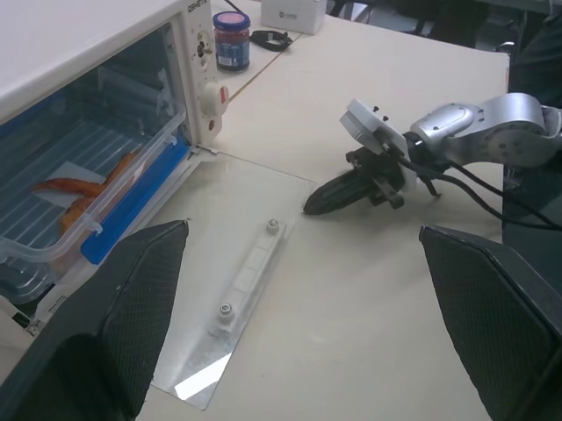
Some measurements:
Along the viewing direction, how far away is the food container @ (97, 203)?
282 mm
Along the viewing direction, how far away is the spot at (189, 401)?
250 mm
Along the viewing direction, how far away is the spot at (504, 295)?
66 mm
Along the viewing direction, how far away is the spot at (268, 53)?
611 mm
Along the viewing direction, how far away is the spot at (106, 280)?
66 mm
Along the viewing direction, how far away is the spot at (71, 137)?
383 mm
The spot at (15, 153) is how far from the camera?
349 mm
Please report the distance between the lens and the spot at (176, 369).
264 mm
